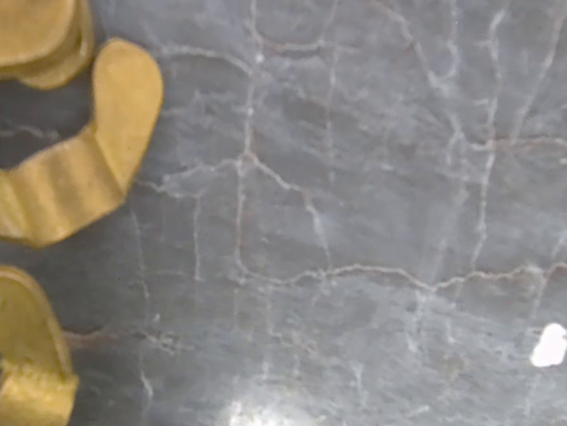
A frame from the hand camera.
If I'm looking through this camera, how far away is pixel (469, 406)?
10 cm
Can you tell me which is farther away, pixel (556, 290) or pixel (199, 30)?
pixel (556, 290)
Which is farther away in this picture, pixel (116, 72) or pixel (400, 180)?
pixel (400, 180)
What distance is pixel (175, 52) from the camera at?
7 cm
